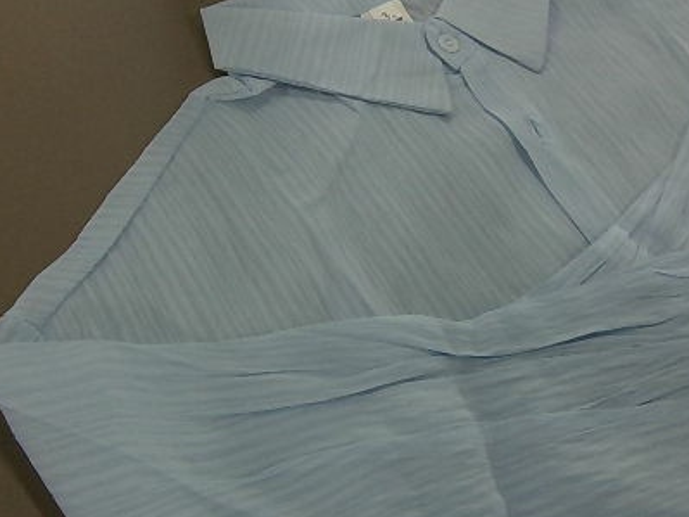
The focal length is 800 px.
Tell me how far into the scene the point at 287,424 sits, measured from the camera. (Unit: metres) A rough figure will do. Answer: 0.33 m
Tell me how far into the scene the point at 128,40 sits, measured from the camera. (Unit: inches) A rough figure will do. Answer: 16 in
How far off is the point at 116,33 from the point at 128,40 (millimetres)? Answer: 8 mm
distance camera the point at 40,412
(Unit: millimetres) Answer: 313 mm
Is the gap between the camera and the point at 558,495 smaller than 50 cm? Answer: yes
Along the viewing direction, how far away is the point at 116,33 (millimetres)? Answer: 408 mm
